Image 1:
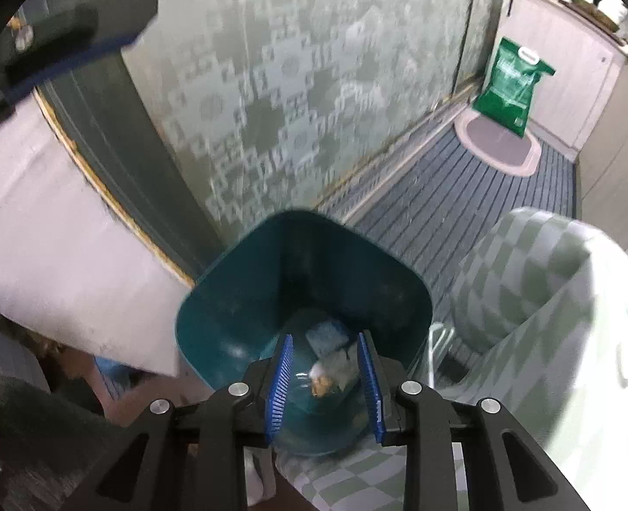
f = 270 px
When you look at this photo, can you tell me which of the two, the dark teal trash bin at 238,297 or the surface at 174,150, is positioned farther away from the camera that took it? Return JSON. {"result": "dark teal trash bin at 238,297"}
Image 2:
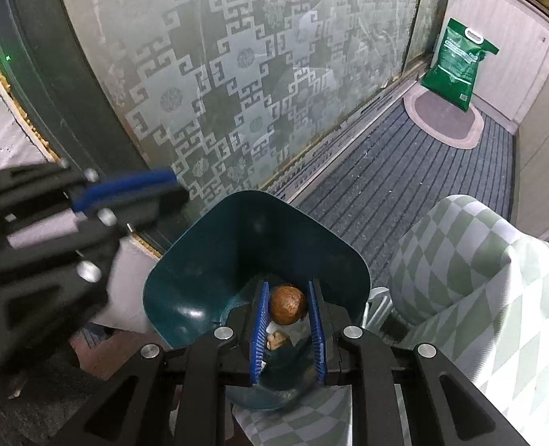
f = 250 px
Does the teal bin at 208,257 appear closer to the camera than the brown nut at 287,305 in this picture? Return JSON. {"result": false}
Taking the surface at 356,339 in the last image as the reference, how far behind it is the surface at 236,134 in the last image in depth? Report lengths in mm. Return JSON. {"result_mm": 268}
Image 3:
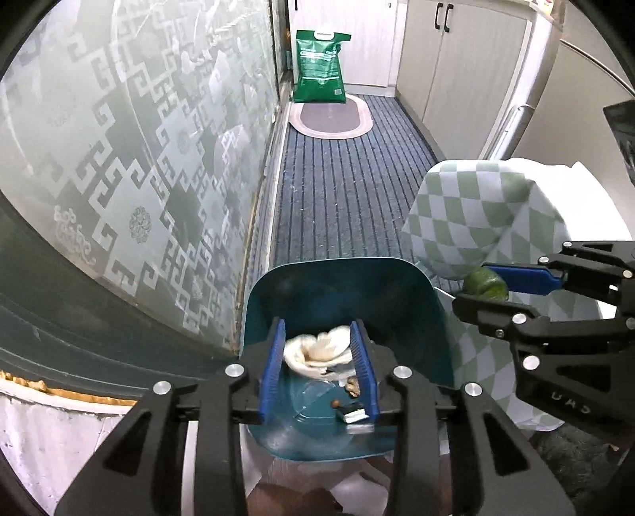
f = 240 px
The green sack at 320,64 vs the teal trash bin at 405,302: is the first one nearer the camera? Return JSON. {"result": false}
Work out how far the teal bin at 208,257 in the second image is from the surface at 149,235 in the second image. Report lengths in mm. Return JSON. {"result_mm": 101}
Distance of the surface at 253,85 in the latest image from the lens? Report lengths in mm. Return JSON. {"result_mm": 435}
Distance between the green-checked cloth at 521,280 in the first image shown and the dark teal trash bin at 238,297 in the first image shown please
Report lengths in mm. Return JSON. {"result_mm": 321}
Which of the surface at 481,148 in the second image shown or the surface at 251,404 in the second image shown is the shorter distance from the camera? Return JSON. {"result": "surface at 251,404 in the second image shown"}
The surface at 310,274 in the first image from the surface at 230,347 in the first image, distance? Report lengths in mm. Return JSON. {"result_mm": 169}
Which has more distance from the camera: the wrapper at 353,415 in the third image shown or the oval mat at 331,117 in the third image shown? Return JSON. {"result": "oval mat"}
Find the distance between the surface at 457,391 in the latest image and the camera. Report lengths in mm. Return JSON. {"result_mm": 65}
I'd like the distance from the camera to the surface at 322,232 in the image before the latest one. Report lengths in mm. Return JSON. {"result_mm": 293}
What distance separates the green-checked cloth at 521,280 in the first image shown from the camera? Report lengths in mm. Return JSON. {"result_mm": 145}
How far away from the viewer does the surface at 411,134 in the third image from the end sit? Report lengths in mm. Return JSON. {"result_mm": 641}
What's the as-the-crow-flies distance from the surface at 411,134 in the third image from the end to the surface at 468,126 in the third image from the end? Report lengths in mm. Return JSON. {"result_mm": 438}
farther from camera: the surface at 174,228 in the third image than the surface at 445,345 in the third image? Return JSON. {"result": false}
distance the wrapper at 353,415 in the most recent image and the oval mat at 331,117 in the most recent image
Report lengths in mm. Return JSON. {"result_mm": 1102}
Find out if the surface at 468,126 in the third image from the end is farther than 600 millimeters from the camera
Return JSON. {"result": true}
